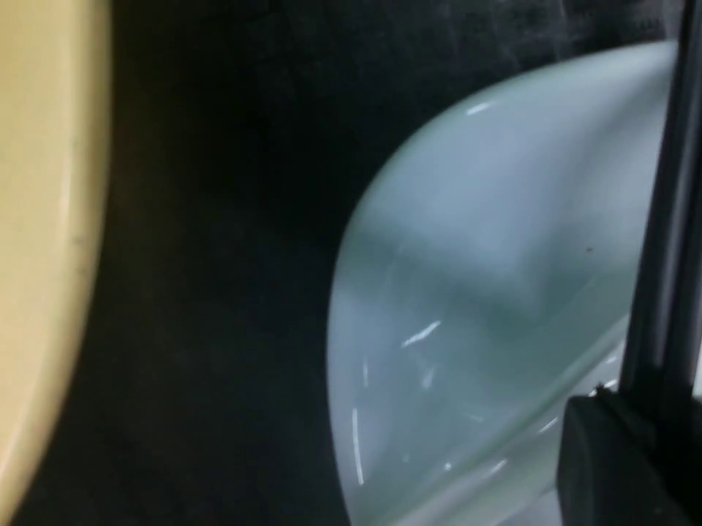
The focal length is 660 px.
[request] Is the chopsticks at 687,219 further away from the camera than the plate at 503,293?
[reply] no
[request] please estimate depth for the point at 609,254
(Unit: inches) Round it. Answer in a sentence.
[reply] In camera coordinates, the point at 609,254 has a depth of 5 in.
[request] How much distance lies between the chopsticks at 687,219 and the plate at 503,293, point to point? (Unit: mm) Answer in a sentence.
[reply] A straight line from the chopsticks at 687,219 to the plate at 503,293 would be 39 mm long.
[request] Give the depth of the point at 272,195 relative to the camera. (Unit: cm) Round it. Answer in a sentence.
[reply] The distance between the lens and the point at 272,195 is 15 cm.
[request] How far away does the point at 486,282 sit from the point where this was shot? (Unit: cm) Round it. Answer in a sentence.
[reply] The point at 486,282 has a depth from the camera of 13 cm.
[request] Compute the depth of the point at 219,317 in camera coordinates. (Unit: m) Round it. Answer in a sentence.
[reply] From where the picture was taken, the point at 219,317 is about 0.16 m away.
